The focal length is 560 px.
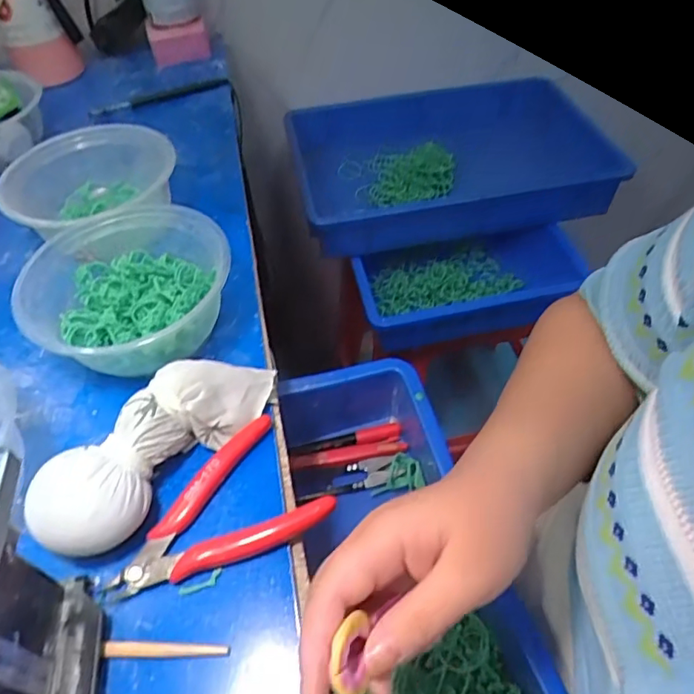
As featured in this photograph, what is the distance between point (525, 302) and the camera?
2.276ft

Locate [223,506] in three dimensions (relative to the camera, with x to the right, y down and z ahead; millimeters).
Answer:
(-71, 91, 319)

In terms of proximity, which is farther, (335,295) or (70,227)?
(335,295)

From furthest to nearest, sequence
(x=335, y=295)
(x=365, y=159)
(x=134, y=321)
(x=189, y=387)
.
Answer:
(x=335, y=295), (x=365, y=159), (x=134, y=321), (x=189, y=387)

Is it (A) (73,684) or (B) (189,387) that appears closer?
(A) (73,684)

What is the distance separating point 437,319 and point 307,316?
0.432m

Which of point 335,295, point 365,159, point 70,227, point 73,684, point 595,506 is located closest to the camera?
point 73,684

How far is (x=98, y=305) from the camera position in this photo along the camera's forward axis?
372 millimetres

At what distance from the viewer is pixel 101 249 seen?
411 mm

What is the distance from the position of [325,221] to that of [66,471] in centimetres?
46.0

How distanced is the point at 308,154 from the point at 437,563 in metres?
0.716

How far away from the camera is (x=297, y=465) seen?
0.468m

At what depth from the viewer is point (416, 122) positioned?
81.9cm

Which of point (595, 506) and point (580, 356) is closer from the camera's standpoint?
point (595, 506)

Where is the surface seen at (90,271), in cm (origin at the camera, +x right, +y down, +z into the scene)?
(-17.9, -5.3, 39.0)

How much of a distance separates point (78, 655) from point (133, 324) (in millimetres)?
187

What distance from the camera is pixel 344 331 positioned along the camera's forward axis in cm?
112.1

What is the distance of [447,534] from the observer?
236 millimetres

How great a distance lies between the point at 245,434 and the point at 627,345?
9.39 inches

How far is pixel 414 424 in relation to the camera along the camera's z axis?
19.19 inches

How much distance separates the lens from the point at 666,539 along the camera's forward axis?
0.789 feet

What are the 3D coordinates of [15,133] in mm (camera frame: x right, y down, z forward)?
(-320, -206, 539)

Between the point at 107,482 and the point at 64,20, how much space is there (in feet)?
1.945
